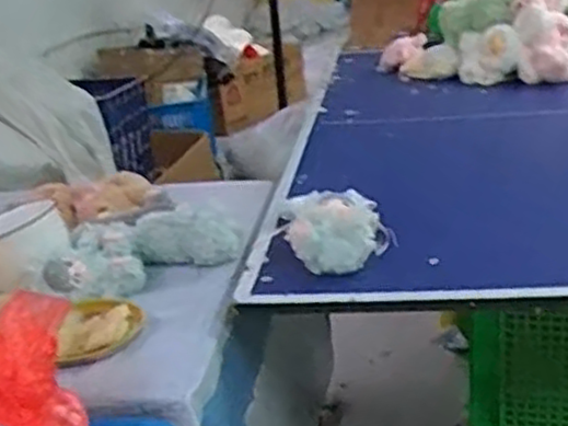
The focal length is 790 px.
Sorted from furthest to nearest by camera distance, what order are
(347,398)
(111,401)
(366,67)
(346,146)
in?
1. (366,67)
2. (347,398)
3. (346,146)
4. (111,401)

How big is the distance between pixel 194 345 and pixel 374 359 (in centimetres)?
88.6

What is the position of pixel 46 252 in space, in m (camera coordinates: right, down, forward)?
(-0.297, 0.050, 1.012)

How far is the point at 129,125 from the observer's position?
6.683 ft

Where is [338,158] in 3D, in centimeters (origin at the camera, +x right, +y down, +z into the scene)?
(9.7, -9.7, 140.0)

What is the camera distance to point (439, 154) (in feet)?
4.984

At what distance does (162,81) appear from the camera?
2.808m

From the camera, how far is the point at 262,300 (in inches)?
36.75

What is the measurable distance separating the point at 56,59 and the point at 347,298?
202.2 cm

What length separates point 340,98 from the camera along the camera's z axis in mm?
1773

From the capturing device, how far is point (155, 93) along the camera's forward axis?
9.128 ft

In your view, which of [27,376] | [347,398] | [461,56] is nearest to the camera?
[27,376]

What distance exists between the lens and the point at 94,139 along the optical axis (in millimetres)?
1908

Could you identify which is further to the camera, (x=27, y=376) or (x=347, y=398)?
(x=347, y=398)

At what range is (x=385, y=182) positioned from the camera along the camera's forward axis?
146.8 cm

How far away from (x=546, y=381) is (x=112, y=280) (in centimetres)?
66.6

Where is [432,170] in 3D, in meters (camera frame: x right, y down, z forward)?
(0.287, -0.083, 1.516)

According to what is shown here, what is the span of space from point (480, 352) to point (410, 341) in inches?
20.48

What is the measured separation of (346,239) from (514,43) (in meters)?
1.009

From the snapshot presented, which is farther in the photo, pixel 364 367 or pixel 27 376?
pixel 364 367

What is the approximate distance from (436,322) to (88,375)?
3.470ft

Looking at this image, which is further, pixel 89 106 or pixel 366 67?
pixel 366 67

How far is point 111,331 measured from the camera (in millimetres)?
892
